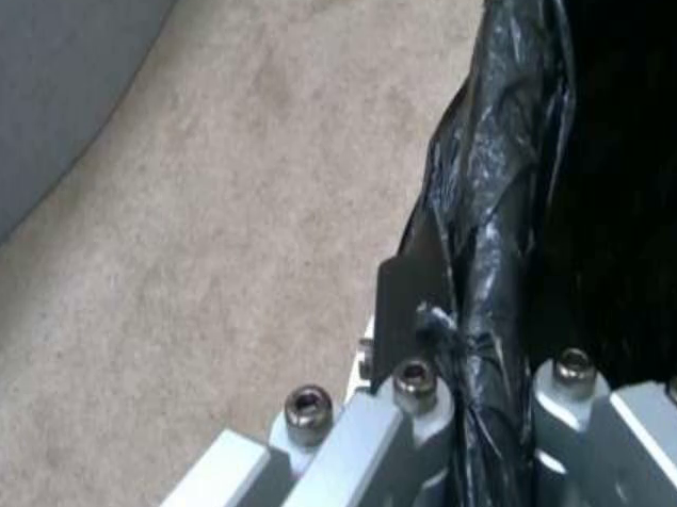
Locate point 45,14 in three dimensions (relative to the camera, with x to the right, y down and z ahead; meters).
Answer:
(-0.302, -0.186, 0.565)

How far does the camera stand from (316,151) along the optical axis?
22.72 inches

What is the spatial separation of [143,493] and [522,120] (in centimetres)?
41.6

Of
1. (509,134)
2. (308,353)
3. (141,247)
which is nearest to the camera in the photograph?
(509,134)

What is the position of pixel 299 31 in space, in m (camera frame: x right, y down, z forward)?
(-0.050, -0.217, 0.686)

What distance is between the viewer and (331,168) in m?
0.561

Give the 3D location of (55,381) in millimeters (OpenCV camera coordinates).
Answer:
(-263, 91, 511)

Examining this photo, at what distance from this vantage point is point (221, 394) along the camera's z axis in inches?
18.43

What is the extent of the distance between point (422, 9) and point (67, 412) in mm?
519

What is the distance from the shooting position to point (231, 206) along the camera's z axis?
0.567 metres

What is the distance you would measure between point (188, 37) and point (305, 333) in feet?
1.349

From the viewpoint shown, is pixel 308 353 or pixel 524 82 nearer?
pixel 524 82

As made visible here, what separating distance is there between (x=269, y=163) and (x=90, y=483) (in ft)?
0.941

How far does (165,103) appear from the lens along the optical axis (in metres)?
0.672

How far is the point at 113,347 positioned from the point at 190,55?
0.326 m

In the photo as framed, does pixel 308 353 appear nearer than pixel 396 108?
Yes

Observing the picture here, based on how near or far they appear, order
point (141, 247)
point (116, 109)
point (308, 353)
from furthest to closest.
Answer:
point (116, 109) → point (141, 247) → point (308, 353)

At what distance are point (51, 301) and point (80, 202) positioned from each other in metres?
0.099

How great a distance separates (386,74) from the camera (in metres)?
0.612

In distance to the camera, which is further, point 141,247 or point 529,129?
point 141,247

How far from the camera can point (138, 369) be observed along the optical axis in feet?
1.640

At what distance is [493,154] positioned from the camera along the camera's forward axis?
12.4cm

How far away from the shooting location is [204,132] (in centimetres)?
63.1
